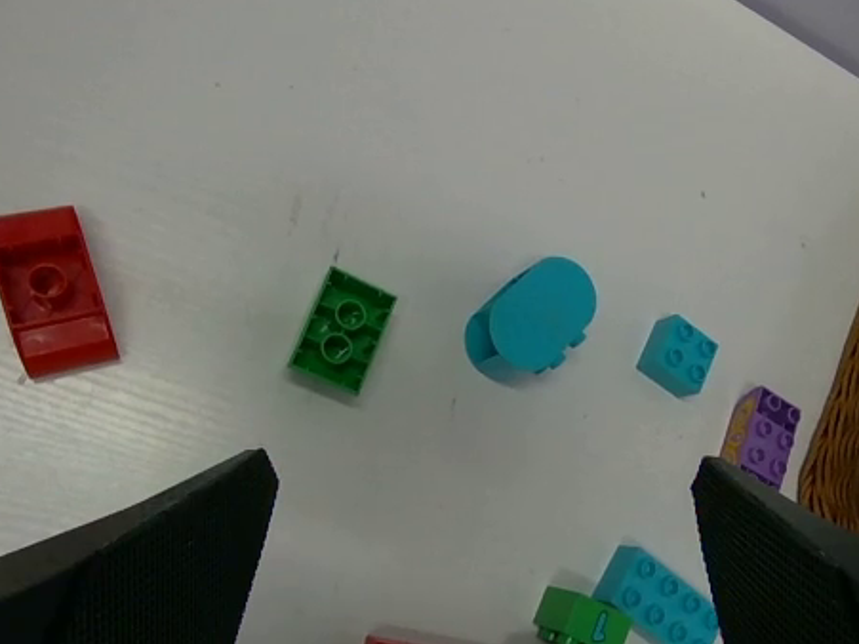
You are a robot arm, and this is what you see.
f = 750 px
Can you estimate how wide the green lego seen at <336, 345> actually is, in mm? 30
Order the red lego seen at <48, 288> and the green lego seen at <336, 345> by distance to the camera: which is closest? red lego
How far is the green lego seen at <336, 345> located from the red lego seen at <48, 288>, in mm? 108
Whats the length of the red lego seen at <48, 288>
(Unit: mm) 58
